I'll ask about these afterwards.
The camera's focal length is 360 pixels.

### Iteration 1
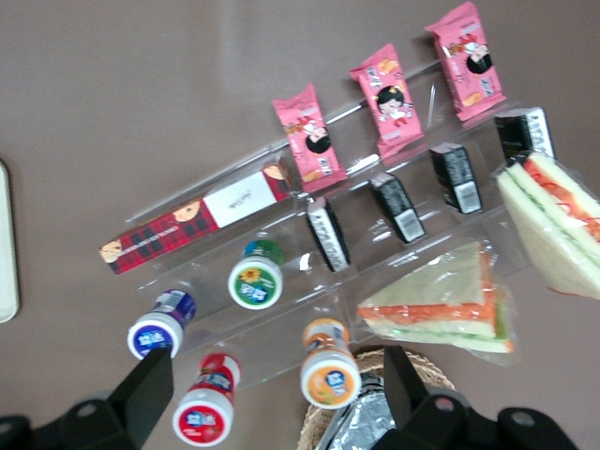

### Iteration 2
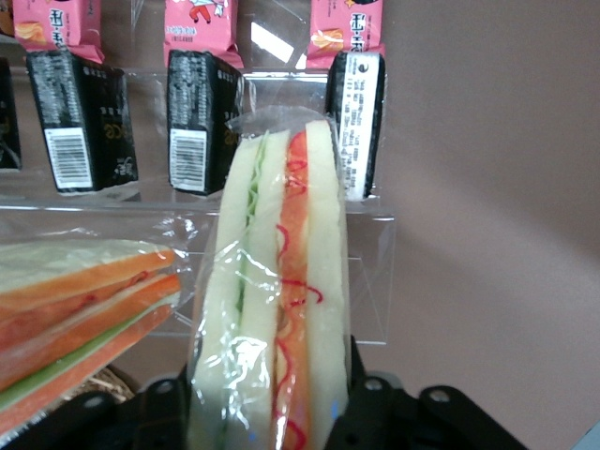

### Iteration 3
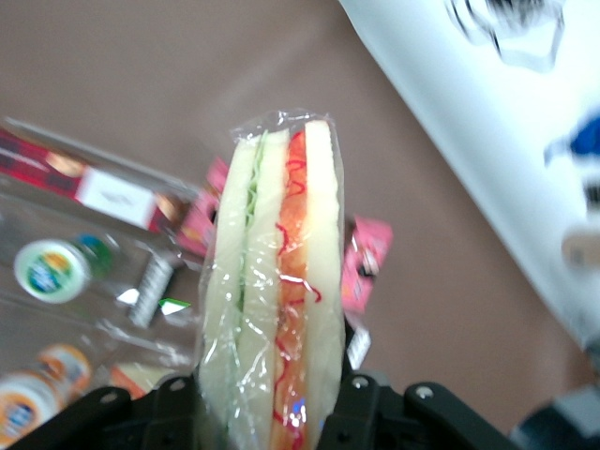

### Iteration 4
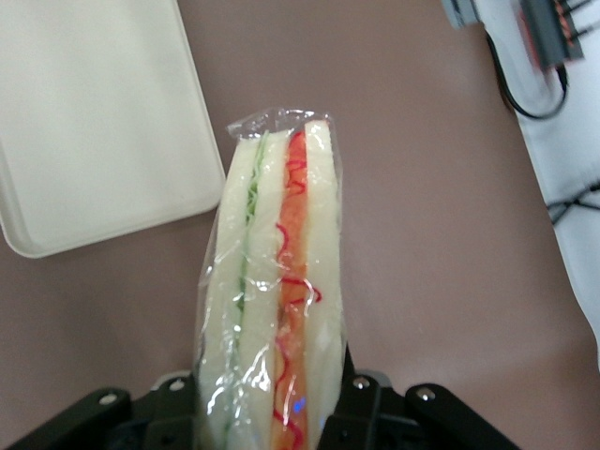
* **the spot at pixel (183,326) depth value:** 17.4 inches
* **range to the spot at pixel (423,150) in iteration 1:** 17.1 inches
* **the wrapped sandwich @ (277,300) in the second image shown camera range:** 4.9 inches
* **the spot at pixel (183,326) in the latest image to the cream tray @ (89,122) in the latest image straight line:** 10.7 inches
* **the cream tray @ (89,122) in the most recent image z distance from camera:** 17.0 inches
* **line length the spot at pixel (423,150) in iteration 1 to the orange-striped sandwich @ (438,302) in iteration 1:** 7.7 inches
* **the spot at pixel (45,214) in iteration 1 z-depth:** 20.9 inches
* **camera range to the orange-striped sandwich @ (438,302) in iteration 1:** 12.8 inches
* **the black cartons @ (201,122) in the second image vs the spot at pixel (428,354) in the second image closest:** The black cartons @ (201,122) in the second image
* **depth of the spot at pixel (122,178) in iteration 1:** 20.5 inches
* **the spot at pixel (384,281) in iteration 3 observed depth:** 22.7 inches
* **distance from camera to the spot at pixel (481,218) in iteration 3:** 23.4 inches
